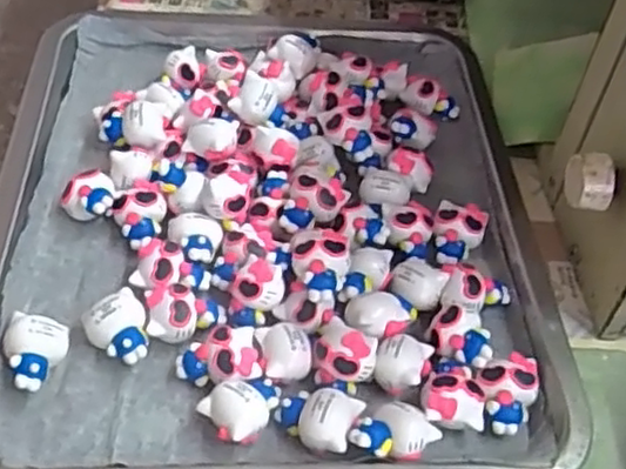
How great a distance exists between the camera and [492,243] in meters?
0.40

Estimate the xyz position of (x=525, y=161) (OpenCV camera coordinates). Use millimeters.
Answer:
(122, -42, 456)

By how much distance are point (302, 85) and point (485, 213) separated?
0.13m

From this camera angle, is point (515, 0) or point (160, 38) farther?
point (515, 0)

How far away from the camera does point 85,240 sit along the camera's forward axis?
39.5cm

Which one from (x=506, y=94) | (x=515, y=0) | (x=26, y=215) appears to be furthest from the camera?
(x=515, y=0)

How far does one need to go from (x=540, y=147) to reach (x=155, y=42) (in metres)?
0.24

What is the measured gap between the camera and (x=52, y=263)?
1.254 feet

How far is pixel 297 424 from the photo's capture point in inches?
12.84

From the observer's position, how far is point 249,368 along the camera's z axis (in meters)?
0.34

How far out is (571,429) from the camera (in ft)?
1.06

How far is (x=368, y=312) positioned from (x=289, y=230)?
0.204ft

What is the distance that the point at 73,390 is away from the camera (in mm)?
337

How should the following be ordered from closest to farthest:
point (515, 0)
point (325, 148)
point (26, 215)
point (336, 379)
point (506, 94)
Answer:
point (336, 379) < point (26, 215) < point (325, 148) < point (506, 94) < point (515, 0)

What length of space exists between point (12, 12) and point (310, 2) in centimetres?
140.3

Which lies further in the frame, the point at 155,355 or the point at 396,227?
the point at 396,227

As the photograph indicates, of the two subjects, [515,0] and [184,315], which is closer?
[184,315]

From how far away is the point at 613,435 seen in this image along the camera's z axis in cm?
34.3

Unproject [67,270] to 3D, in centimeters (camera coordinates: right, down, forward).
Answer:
(-11.7, 1.7, 38.1)

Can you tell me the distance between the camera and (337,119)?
414 millimetres

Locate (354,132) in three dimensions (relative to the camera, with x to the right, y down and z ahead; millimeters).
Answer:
(21, -53, 414)

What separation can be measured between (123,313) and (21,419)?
0.191 ft

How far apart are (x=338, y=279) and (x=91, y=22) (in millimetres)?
246
